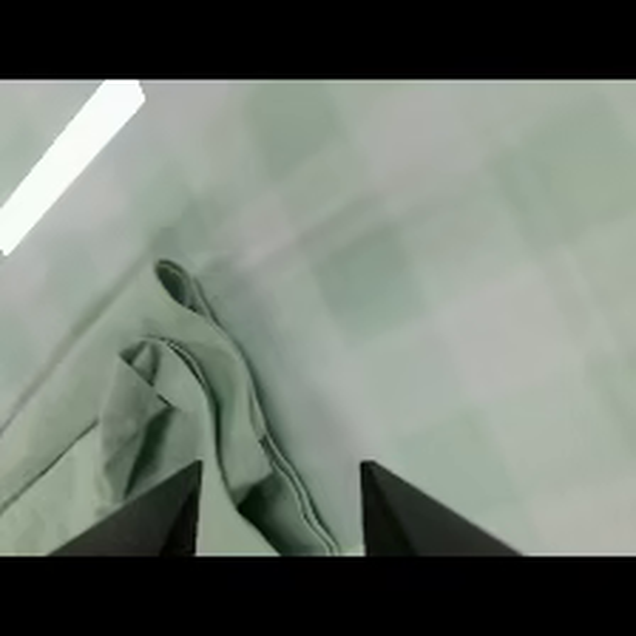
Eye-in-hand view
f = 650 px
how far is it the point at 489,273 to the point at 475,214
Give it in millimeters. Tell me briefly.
They're about 23 mm apart.
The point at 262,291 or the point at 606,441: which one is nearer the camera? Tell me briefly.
The point at 606,441.
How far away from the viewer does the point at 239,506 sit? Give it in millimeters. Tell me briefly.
Around 339 mm.
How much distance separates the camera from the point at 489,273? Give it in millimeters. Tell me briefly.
The depth is 241 mm.
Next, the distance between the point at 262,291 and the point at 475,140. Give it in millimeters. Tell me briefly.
Just about 114 mm.
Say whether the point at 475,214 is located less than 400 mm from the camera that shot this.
yes
